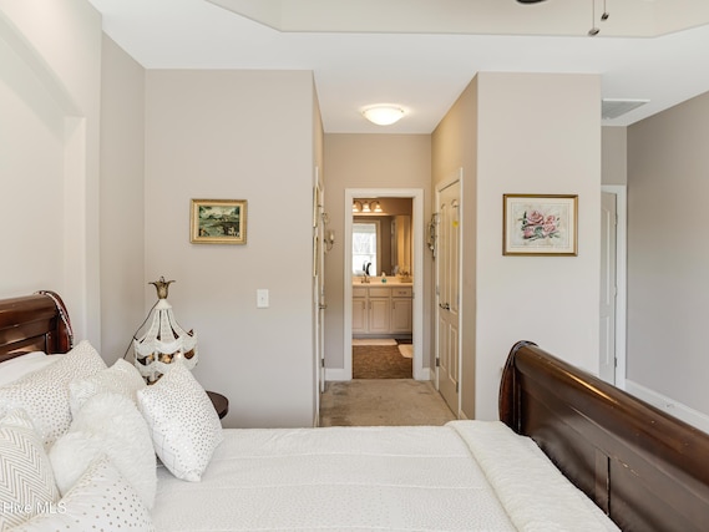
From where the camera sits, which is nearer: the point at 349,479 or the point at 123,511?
the point at 123,511

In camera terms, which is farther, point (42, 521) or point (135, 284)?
point (135, 284)

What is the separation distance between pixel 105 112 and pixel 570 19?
2700mm

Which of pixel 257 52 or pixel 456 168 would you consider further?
pixel 456 168

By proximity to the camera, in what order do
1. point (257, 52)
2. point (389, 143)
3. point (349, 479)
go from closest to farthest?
1. point (349, 479)
2. point (257, 52)
3. point (389, 143)

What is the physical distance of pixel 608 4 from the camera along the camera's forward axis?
244cm

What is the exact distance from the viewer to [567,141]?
295cm

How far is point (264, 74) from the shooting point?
111 inches

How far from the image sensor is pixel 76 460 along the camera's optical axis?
3.39ft

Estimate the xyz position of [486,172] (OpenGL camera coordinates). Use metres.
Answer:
(0.92, 0.65, -2.93)

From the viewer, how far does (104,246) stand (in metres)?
2.28

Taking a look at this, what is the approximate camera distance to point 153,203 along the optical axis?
2804mm

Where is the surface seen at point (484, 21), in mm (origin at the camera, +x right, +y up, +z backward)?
(744, 1404, -2404)

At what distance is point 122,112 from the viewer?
2.49 metres

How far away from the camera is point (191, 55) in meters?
2.63

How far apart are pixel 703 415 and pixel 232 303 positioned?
368cm

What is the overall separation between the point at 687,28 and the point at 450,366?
283 centimetres

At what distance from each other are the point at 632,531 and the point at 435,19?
2.49 meters

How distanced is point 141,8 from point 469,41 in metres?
1.81

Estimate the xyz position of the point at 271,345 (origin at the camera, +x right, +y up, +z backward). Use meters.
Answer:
(-0.57, -0.54, -2.85)

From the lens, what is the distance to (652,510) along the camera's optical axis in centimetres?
110

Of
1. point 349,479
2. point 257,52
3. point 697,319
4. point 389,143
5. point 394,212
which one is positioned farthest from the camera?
point 394,212

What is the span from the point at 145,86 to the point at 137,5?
76 cm
